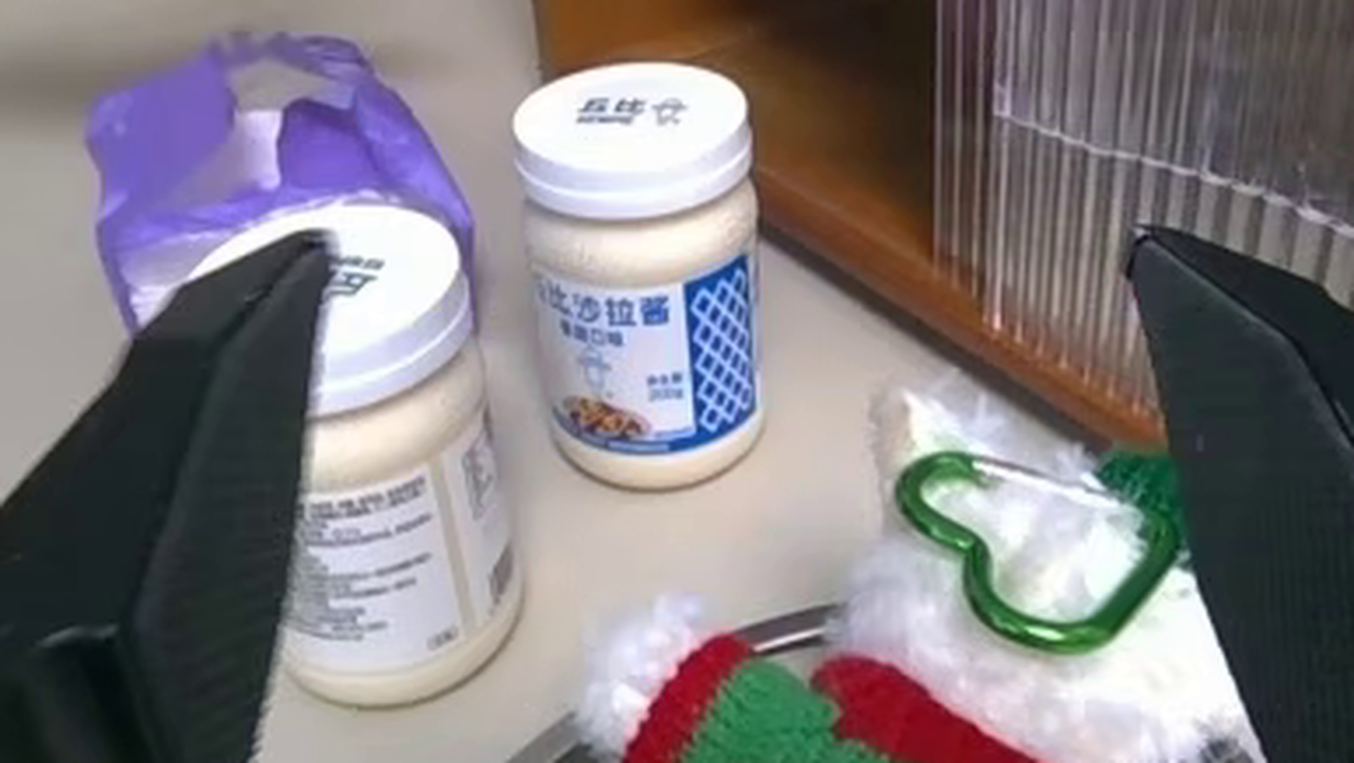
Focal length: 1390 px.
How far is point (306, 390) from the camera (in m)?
0.103
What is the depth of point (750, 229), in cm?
31.3
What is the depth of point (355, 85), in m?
0.395
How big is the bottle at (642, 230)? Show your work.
Actual span ≈ 10.0 cm
Opposite edges: (625, 68), (671, 486)
Apparent span = √((671 - 625)² + (486 - 68)²) = 421 px
